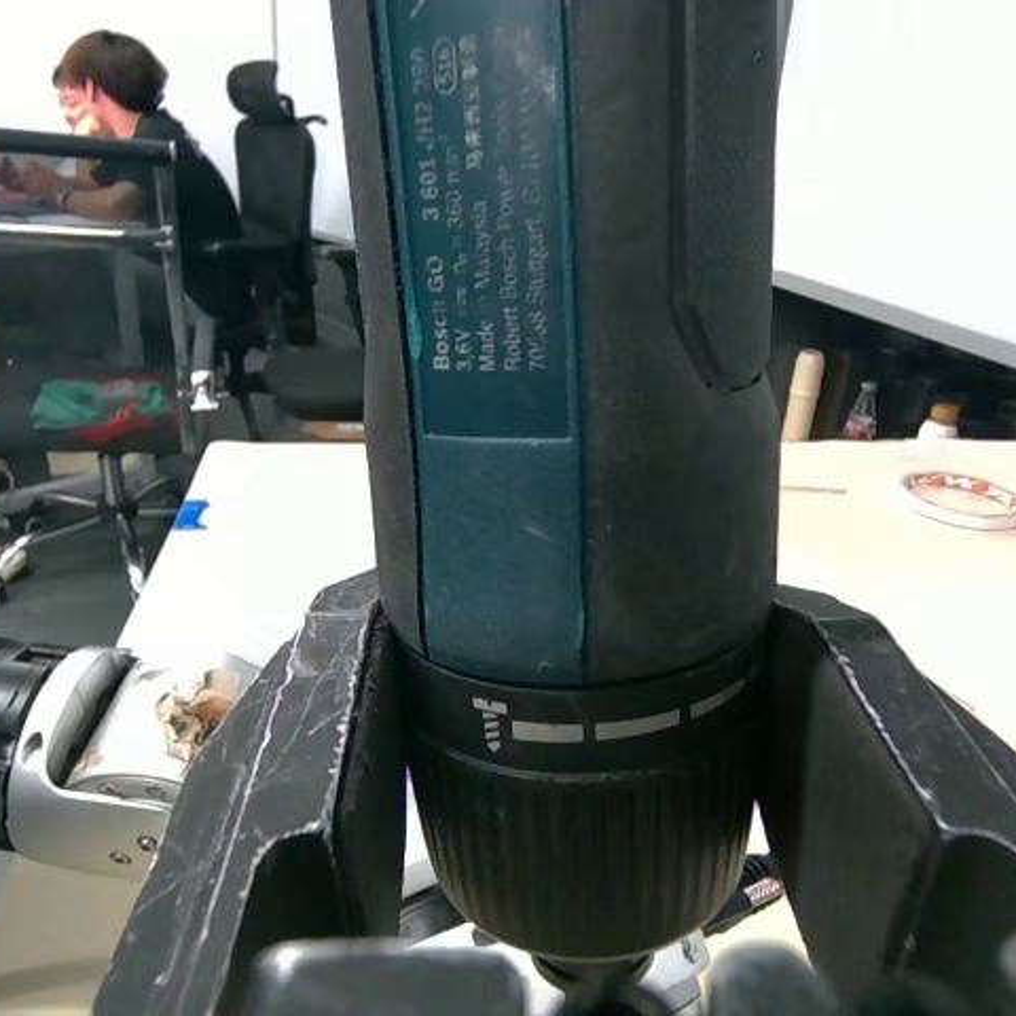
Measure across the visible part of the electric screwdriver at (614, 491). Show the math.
Physical span: about 3.5 cm
Edge pixels: (373, 491), (775, 491)
Apparent span = 775 - 373 = 402 px
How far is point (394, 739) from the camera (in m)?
0.076
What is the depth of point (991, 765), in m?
0.061
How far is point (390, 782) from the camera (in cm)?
7.2
